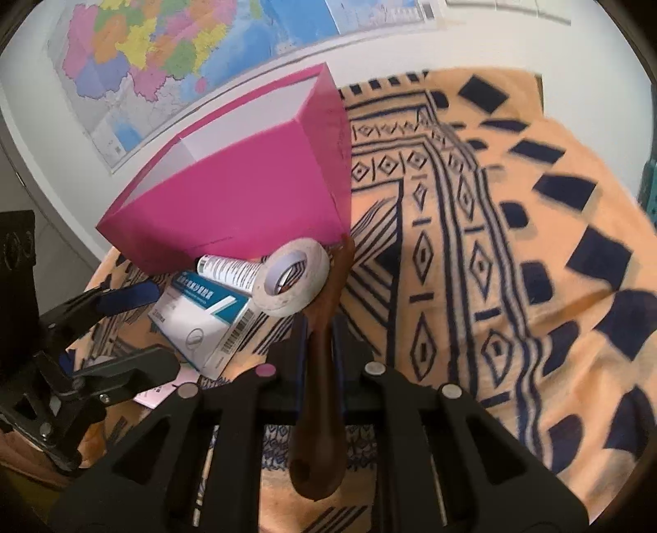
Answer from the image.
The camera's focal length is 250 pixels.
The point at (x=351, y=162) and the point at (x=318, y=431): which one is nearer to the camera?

point at (x=318, y=431)

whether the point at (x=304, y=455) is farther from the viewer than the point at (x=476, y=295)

no

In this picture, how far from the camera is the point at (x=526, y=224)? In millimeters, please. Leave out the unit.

142

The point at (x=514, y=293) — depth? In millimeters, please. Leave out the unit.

118

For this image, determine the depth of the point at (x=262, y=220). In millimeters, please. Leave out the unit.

191

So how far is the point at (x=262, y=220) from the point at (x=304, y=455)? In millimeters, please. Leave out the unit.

162

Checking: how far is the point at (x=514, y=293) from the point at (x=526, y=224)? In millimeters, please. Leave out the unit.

66

